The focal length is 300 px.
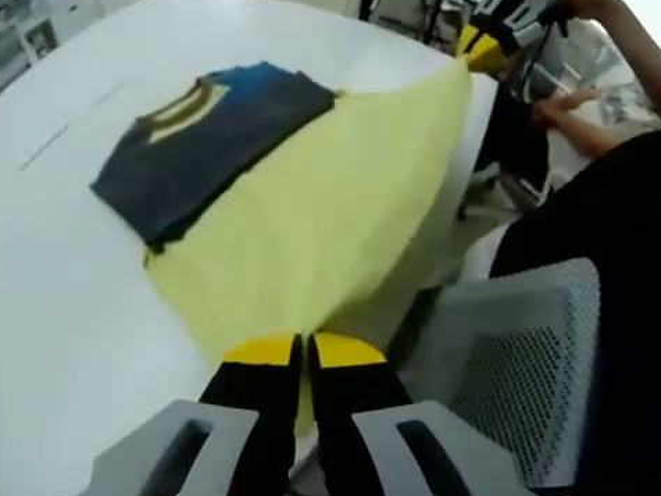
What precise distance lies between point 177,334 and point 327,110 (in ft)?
1.020

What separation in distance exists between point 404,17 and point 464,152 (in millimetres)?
2345

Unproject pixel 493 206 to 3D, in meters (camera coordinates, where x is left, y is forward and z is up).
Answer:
(-0.772, 1.228, 0.170)

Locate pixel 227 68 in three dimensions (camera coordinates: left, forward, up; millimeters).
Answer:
(167, 397, 291)

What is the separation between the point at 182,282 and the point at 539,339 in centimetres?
28.7

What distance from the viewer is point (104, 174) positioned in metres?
0.282

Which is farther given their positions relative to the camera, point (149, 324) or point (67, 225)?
point (67, 225)

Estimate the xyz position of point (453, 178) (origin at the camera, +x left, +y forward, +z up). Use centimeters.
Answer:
(-15.6, 34.1, 8.2)

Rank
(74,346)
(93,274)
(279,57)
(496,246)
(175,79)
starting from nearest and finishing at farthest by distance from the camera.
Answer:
(74,346) → (93,274) → (496,246) → (175,79) → (279,57)

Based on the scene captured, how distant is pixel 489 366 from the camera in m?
0.177

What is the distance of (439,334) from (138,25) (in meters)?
0.930

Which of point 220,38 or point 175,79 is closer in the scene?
point 175,79

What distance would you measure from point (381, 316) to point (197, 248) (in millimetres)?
182

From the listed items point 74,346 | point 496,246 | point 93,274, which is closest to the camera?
point 74,346

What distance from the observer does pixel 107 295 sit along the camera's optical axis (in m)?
0.230

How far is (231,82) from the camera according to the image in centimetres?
37.4

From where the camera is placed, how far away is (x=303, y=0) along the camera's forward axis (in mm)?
2289

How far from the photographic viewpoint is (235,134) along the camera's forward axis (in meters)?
0.324

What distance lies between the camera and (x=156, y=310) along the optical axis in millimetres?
234

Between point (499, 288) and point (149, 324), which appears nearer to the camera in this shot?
point (499, 288)

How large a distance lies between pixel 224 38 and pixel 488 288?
2.005 feet

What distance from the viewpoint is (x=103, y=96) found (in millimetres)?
354

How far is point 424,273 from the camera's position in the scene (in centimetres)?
28.4
